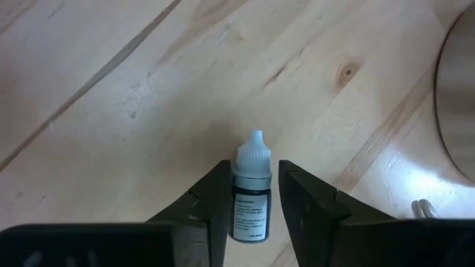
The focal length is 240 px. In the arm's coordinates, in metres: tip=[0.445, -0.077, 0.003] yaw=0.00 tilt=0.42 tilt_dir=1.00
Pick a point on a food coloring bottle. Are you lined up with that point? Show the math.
Food coloring bottle: pixel (251, 193)
Going straight down, the gripper lands at: (259, 173)
Offset right in the image ≈ -0.007 m
Offset up in the image ≈ -0.006 m
Image right, in the arm's axes = (cos(yaw), sin(yaw)) = (cos(0.00), sin(0.00)) = (1.000, 0.000)
Image up, in the arm's axes = (-sin(yaw), cos(yaw)) = (0.000, 1.000)
Move = offset right × image right + offset up × image up = -0.007 × (1.000, 0.000) + (-0.006) × (0.000, 1.000) = (-0.007, -0.006) m
Target = tip + move = (0.445, -0.077) + (-0.007, -0.006) = (0.438, -0.083) m
Distance to move = √((-0.007)² + (-0.006)²) = 0.009 m
Lined up (within 0.02 m)? 0.009 < 0.02, so yes
